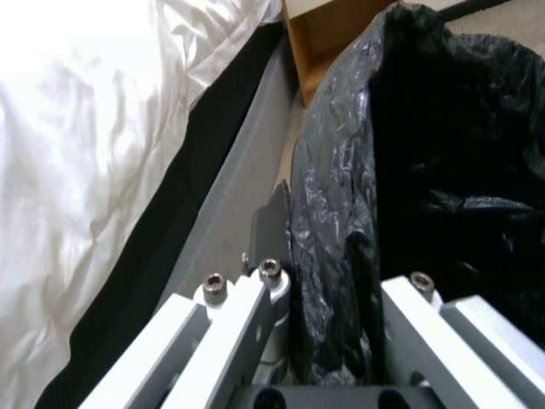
Report the depth value at the black bag near (x=335, y=227). (Unit: cm)
9.3 cm
Depth to point (x=45, y=115), please. (Unit: cm)
29.2 cm
Please determine how far apart the black bag near (x=335, y=227) and point (x=45, y=115) are. (Unit: cm)
33.7 cm
